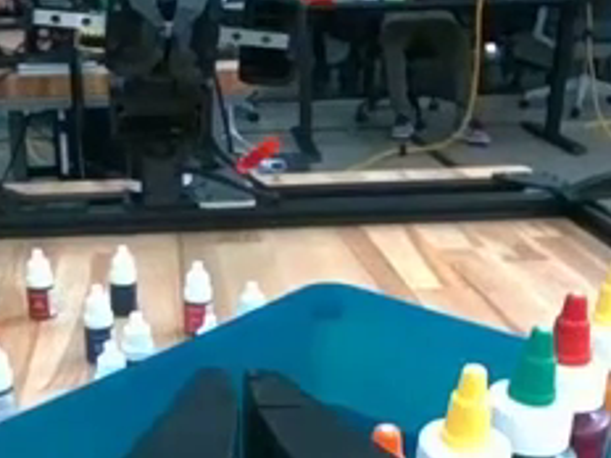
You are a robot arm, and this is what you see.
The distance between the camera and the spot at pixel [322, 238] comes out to 76.0 cm.
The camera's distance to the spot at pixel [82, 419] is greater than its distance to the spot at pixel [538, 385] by 6.0 cm.
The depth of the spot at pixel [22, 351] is 52.7 cm.
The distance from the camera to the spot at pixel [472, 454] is 25.7 cm.
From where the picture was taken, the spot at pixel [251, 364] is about 42.6 cm away.
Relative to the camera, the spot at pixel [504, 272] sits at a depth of 68.7 cm.
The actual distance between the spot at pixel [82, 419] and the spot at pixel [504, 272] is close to 42.0 cm.
